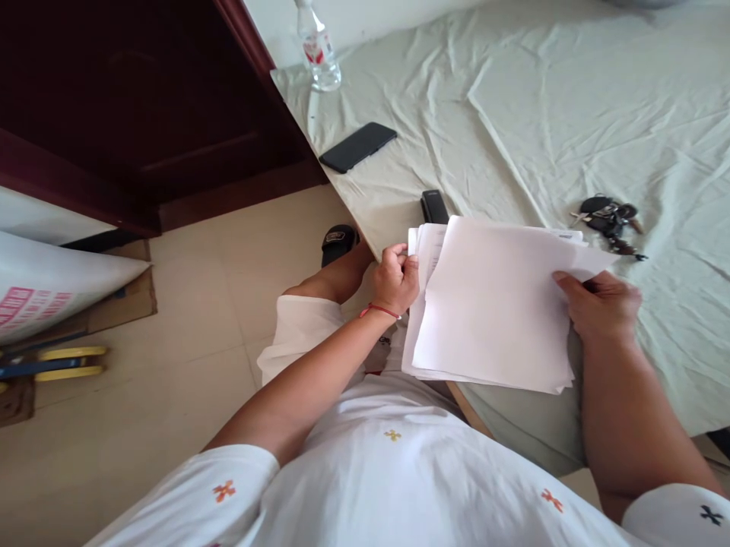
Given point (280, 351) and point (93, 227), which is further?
point (93, 227)

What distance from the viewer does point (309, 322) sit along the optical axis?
1.656 ft

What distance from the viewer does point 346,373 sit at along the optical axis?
306mm

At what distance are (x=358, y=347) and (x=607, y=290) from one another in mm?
327

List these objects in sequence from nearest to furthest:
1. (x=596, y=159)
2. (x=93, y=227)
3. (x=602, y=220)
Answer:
1. (x=602, y=220)
2. (x=596, y=159)
3. (x=93, y=227)

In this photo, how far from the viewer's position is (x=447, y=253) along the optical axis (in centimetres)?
33.7

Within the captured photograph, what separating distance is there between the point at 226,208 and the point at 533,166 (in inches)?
54.80

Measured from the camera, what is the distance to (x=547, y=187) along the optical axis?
409 millimetres

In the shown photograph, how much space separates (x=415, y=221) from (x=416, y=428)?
1.273ft

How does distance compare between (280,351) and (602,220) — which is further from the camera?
(280,351)

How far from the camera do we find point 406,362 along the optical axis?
0.332m

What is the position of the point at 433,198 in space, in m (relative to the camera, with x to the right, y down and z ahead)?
(0.113, -0.163, 0.388)

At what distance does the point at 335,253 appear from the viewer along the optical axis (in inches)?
38.76

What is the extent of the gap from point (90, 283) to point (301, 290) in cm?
114.6

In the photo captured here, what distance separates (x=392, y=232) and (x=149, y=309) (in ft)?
4.229

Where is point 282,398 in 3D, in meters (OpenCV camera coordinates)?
(-0.093, 0.186, 0.271)

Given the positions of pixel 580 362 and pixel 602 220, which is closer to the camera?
pixel 580 362

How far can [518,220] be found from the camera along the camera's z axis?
39.8 centimetres

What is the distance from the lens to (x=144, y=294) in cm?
116.8

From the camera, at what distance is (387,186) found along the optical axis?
46.2cm

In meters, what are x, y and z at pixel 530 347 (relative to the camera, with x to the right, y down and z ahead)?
(0.222, 0.130, 0.304)

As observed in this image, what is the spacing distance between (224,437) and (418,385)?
0.292m

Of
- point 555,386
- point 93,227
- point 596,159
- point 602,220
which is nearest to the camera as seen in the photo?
point 555,386
